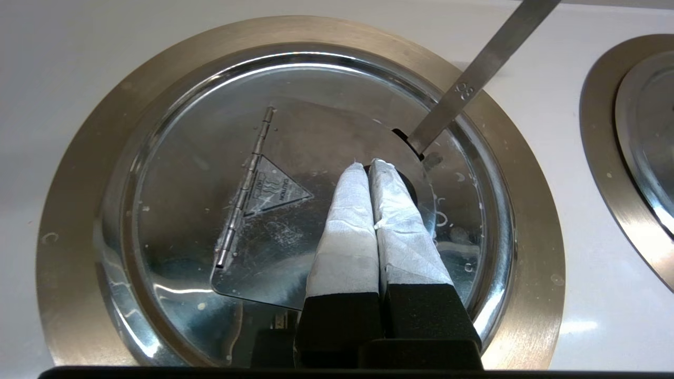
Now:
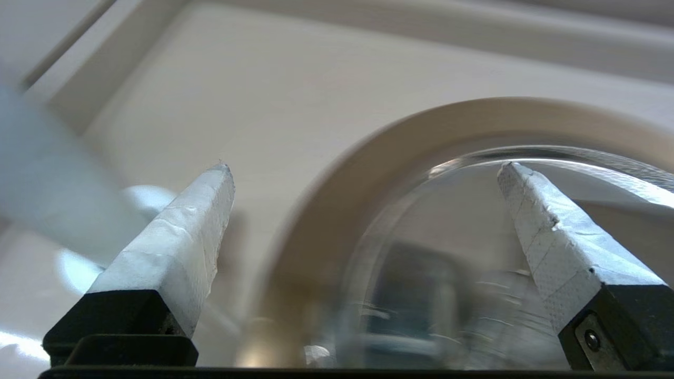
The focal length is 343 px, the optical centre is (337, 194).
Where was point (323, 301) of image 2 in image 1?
[103, 205]
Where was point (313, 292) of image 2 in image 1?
[93, 201]
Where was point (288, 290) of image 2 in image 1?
[72, 204]
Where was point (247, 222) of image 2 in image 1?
[26, 162]
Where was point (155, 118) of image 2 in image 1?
out of view
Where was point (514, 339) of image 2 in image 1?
[261, 197]
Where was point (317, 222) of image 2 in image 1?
[92, 148]
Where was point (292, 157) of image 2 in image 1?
[65, 99]
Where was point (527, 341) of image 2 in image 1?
[270, 197]
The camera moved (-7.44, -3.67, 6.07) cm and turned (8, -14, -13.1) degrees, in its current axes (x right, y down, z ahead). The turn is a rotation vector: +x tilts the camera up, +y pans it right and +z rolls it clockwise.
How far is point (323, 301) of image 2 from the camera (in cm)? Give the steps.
Same point in image 1: (103, 205)
Lens distortion: small
Without the rotation = (103, 205) rotated by (-8, 14, 13.1) degrees = (207, 210)
Shift in x = 207 − 323 = -116 px
Pixels from centre = 207 − 337 = -130 px
Depth = (focal length × move right − pixels from centre × move ahead) / shift = (343 × (-7.44) − (-130) × 6.07) / (-116) = (-2551.92 − (-789.1)) / (-116) = -1762.82 / (-116) = 15.2 cm
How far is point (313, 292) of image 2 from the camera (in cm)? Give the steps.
Same point in image 1: (93, 201)
Lens distortion: small
Without the rotation = (93, 201) rotated by (-8, 14, 13.1) degrees = (200, 205)
Shift in x = 200 − 313 = -113 px
Pixels from centre = 200 − 337 = -137 px
Depth = (focal length × move right − pixels from centre × move ahead) / shift = (343 × (-7.44) − (-137) × 6.07) / (-113) = (-2551.92 − (-831.59)) / (-113) = -1720.33 / (-113) = 15.2 cm
